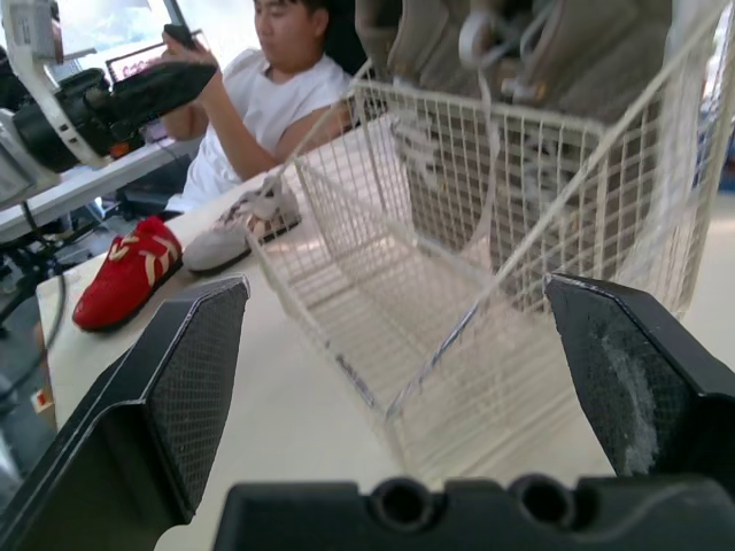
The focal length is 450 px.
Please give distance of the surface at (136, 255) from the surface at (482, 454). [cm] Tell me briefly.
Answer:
Estimated: 44.5 centimeters.
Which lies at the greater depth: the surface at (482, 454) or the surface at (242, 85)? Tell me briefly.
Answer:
Probably the surface at (242, 85).
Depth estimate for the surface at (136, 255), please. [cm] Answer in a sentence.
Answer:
The camera is 52.1 centimeters from the surface at (136, 255).
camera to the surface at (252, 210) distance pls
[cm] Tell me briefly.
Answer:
54.6 centimeters.
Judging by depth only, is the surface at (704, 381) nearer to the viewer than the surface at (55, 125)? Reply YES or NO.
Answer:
YES.
